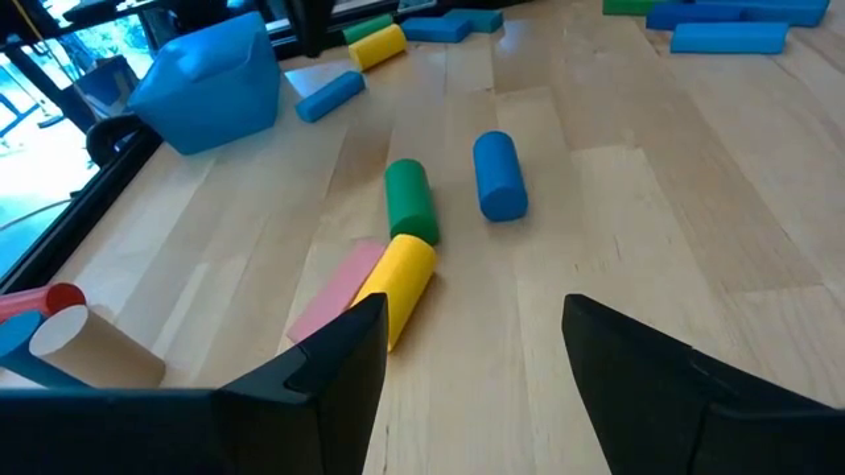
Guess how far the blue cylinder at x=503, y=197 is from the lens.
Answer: 25.8 centimeters
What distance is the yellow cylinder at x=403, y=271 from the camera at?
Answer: 23.3 centimeters
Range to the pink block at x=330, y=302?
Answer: 24.5 centimeters
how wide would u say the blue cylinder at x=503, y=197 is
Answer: 2.6 centimeters
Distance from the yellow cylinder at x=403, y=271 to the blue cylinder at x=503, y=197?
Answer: 7.7 centimeters
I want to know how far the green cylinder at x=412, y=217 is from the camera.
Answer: 25.7 centimeters
